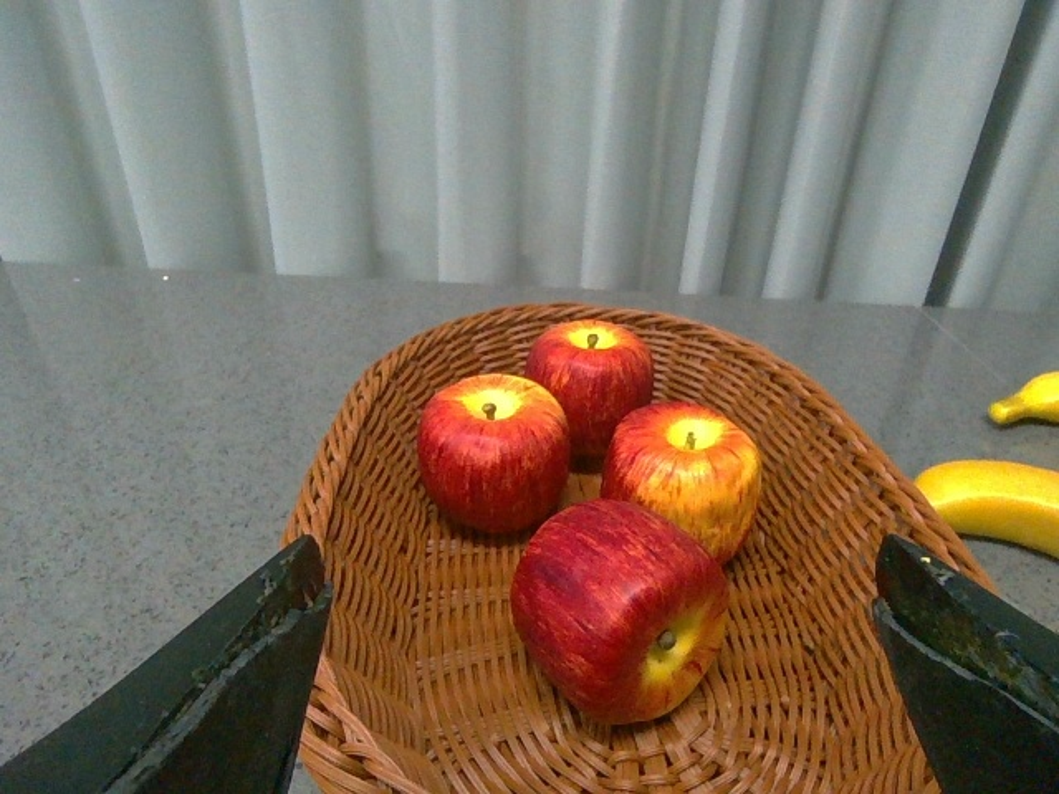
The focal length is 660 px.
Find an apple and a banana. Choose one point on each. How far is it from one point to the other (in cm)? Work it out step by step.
Apple: pixel (493, 434), depth ≈ 27.9 cm
Banana: pixel (1001, 500), depth ≈ 32.6 cm
Gap in the image plane ≈ 25.3 cm
Depth gap = 32.6 - 27.9 = 4.7 cm
Straight-line distance = √(gap in the image plane² + depth gap²) = √(25.3² + 4.7²) = 25.7 cm
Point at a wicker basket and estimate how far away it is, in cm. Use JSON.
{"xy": [432, 702], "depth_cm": 23.4}
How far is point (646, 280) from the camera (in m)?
0.678
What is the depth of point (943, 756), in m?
0.084
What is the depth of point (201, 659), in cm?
7.0
